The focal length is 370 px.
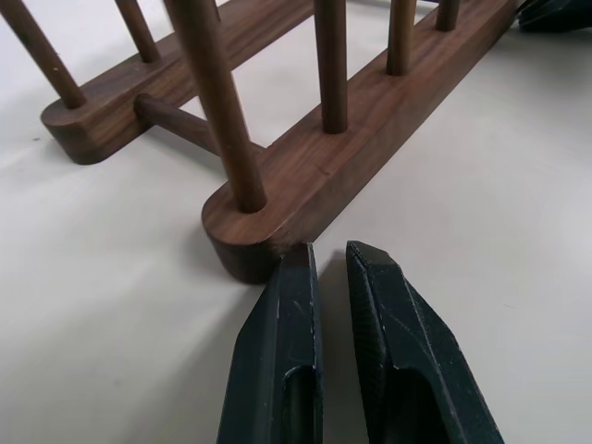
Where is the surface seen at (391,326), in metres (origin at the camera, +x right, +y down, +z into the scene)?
(0.017, 0.018, 0.066)

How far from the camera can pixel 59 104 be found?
0.145 m

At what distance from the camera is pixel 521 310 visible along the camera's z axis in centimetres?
9.0

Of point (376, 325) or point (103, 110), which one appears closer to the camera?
point (376, 325)

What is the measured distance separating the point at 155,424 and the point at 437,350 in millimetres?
65

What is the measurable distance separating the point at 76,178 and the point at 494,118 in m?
0.163

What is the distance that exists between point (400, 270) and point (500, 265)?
0.036m

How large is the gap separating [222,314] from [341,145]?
0.058 m

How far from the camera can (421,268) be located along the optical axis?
0.329 feet

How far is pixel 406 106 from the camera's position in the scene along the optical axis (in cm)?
11.9

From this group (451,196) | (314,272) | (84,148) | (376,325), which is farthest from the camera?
(84,148)

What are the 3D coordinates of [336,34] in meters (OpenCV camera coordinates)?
(0.010, -0.046, 0.088)

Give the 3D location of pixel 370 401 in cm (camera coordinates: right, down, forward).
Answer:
(1.4, 3.4, 6.9)

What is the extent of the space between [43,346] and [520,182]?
14.8 cm

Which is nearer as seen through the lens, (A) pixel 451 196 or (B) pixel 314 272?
(B) pixel 314 272

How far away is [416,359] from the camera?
0.060 meters

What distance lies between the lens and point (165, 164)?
5.61 inches

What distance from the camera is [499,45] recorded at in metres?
0.168

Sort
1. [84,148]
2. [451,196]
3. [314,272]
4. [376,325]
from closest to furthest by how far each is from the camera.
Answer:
[376,325] < [314,272] < [451,196] < [84,148]

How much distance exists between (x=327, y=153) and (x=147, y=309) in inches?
2.65

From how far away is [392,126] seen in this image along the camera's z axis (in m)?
0.117

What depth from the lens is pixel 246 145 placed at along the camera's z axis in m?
0.080

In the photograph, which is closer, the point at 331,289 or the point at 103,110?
the point at 331,289
